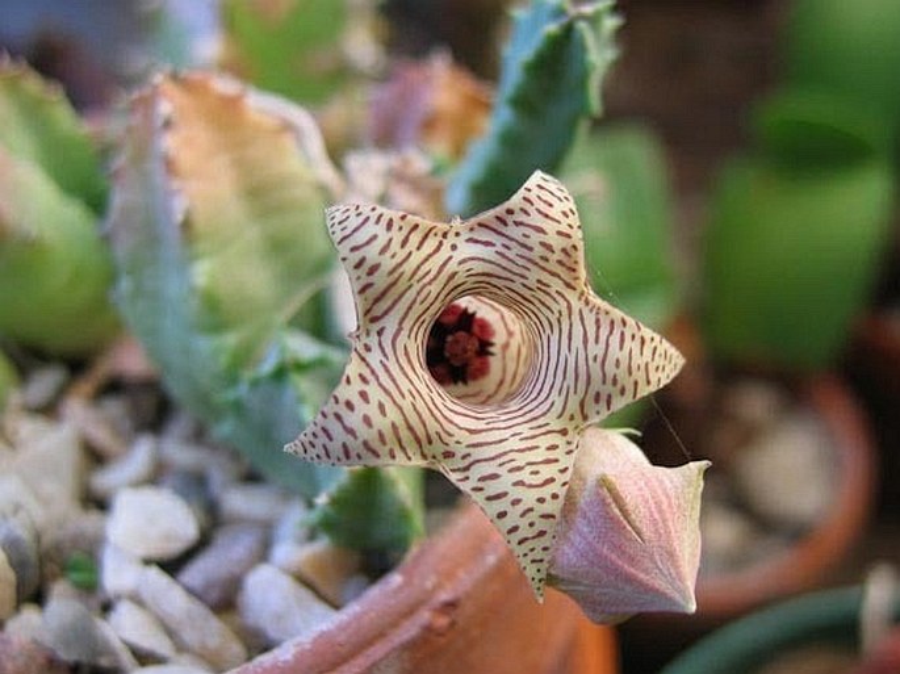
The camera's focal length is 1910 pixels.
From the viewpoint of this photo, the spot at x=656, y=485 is 193 mm away.
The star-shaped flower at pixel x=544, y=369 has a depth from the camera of 198 mm.
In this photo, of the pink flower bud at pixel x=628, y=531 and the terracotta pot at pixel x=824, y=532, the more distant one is the terracotta pot.
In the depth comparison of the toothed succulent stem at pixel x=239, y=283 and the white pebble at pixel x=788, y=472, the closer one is the toothed succulent stem.
